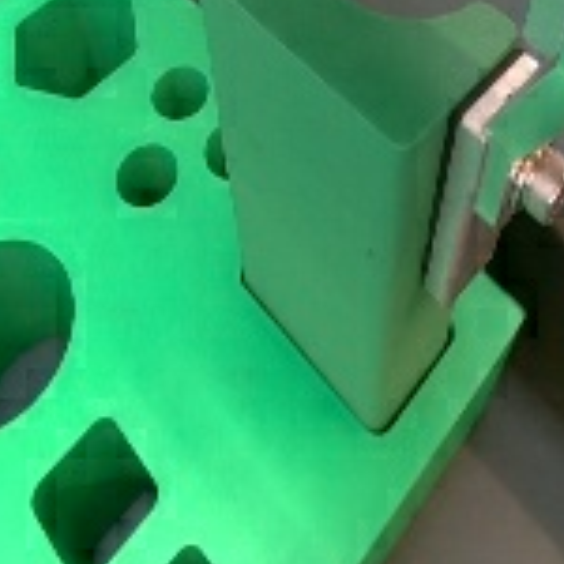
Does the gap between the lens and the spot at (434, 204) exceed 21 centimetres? nope
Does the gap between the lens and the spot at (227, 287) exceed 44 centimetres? nope
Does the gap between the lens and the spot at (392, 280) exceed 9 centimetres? yep
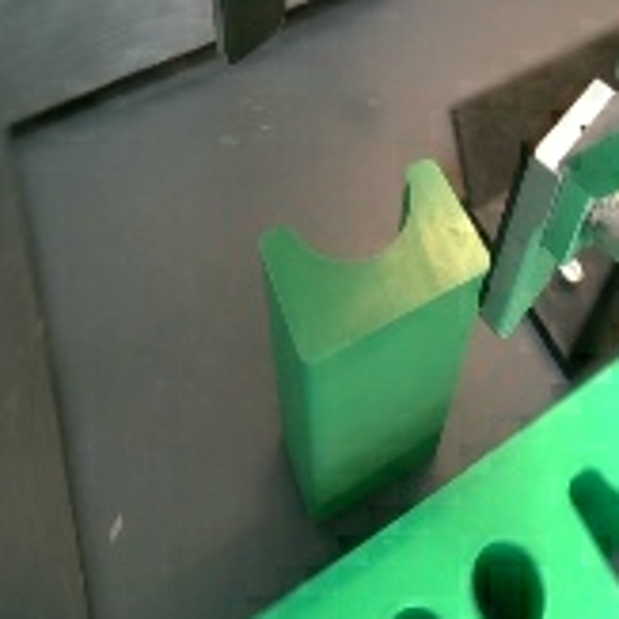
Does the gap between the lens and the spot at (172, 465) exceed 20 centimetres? yep
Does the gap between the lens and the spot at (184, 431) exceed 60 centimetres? nope
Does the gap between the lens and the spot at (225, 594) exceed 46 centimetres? nope
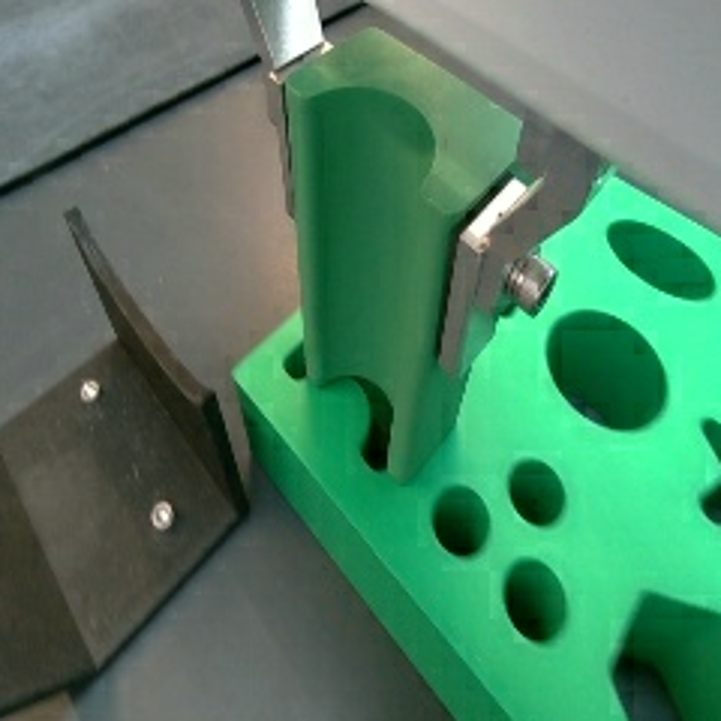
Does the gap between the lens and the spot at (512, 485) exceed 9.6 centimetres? yep
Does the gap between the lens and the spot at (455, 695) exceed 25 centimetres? nope
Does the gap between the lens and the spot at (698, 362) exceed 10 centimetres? yep
